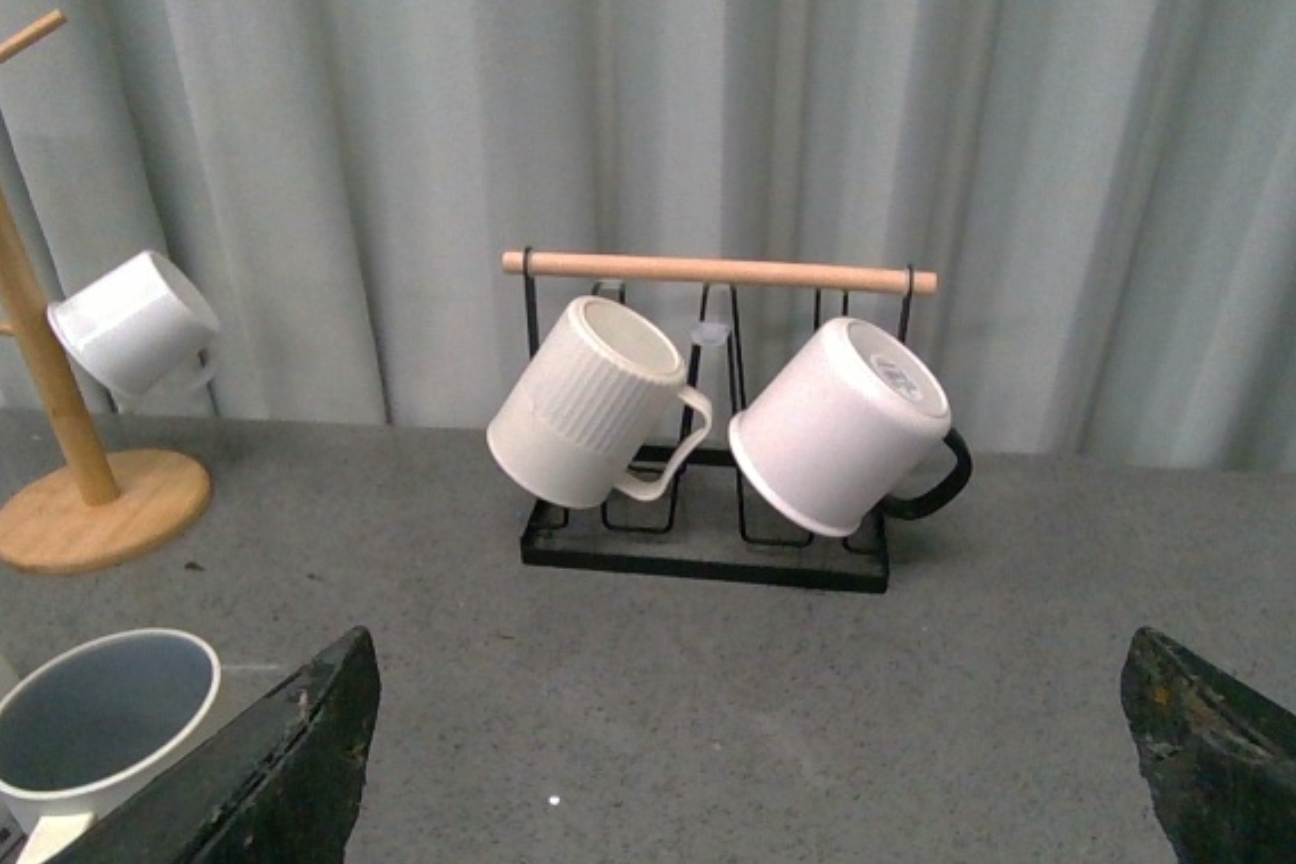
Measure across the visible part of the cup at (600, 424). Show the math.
True size ≈ 11.4 cm
Endpoints: (549, 501), (661, 333)
Size in pixels = √((661 - 549)² + (501 - 333)²) = 202 px
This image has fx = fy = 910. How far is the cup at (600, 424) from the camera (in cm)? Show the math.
Distance from the camera = focal length × true size / size in pixels = 910 × 11.4 / 202 = 51.4 cm
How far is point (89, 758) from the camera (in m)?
0.37
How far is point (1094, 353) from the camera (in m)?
0.66
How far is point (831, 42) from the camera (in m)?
0.58
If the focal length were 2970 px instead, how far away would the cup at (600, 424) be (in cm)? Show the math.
Distance from the camera = focal length × true size / size in pixels = 2970 × 11.4 / 202 = 167.6 cm
